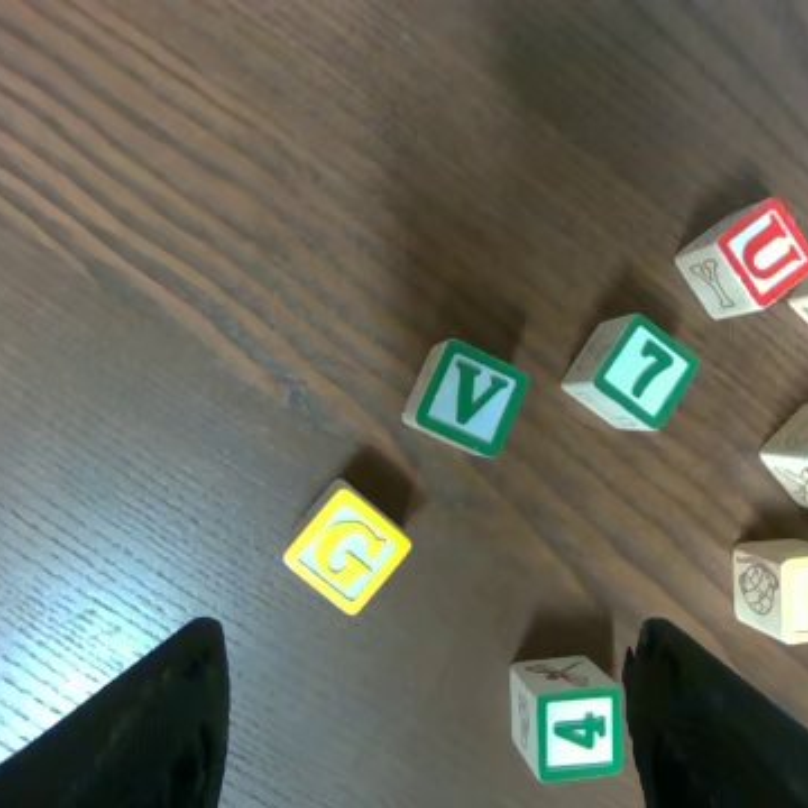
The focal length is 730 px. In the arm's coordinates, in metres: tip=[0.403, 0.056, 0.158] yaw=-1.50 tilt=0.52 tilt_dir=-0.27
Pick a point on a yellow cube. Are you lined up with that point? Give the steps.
Yellow cube: at (351, 548)
Spot straight below the gripper: (336, 526)
Error right in the image ≈ 0.004 m
Error up in the image ≈ -0.007 m
Image right, in the arm's axes = (cos(yaw), sin(yaw)) = (cos(-1.50), sin(-1.50)) = (0.071, -0.997)
Image up, in the arm's axes = (-sin(yaw), cos(yaw)) = (0.997, 0.071)
Move = error right · image right + error up · image up = 0.004 · (0.071, -0.997) + (-0.007) · (0.997, 0.071) = (-0.007, -0.004) m
New position = tip + move = (0.403, 0.056) + (-0.007, -0.004) = (0.396, 0.052) m
Length of the move = √((-0.007)² + (-0.004)²) = 0.008 m
Lined up (within 0.02 m)? 0.008 < 0.02, so yes
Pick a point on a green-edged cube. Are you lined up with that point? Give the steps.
Green-edged cube: at (634, 369)
Spot straight below the gripper: (336, 526)
Error right in the image ≈ 0.098 m
Error up in the image ≈ 0.052 m
Image right, in the arm's axes = (cos(yaw), sin(yaw)) = (cos(-1.50), sin(-1.50)) = (0.071, -0.997)
Image up, in the arm's axes = (-sin(yaw), cos(yaw)) = (0.997, 0.071)
Move = error right · image right + error up · image up = 0.098 · (0.071, -0.997) + 0.052 · (0.997, 0.071) = (0.059, -0.094) m
New position = tip + move = (0.403, 0.056) + (0.059, -0.094) = (0.462, -0.038) m
Length of the move = √(0.059² + (-0.094)²) = 0.111 m
Lined up (within 0.02 m)? 0.111 ≥ 0.02, so no
